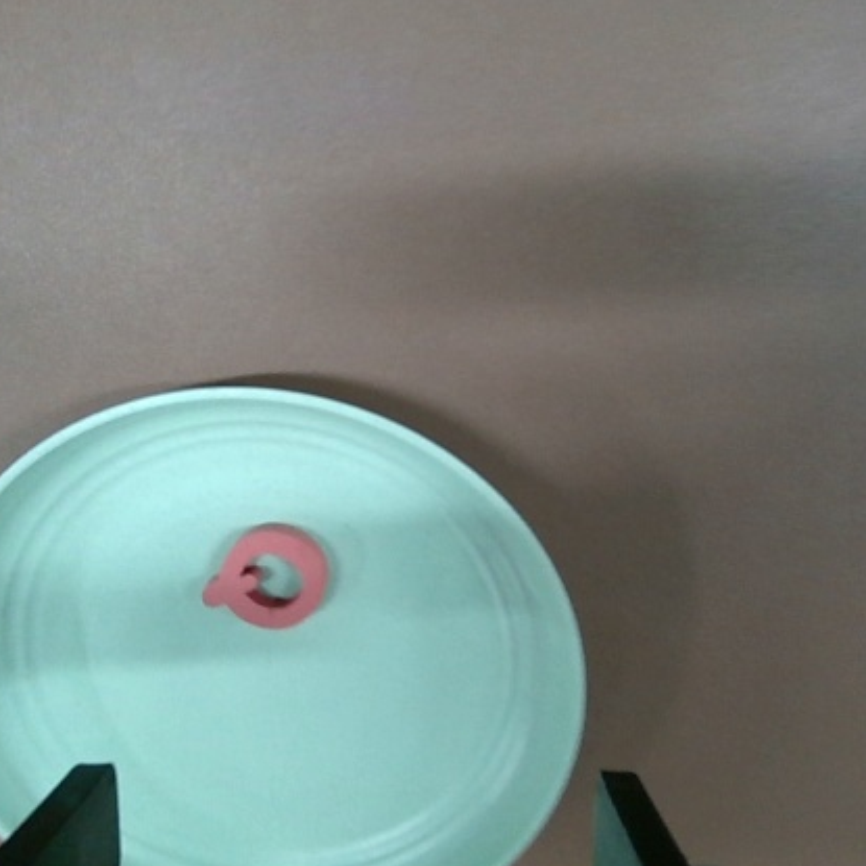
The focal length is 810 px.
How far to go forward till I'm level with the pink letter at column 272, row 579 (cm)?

9

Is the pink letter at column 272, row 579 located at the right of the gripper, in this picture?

nope

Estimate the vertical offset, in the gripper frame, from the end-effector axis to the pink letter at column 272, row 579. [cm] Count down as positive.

-3

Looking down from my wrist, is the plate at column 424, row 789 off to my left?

nope

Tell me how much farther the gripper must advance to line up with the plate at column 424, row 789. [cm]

11

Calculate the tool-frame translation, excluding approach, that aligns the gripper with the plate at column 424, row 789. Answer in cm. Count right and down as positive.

[2, 5]

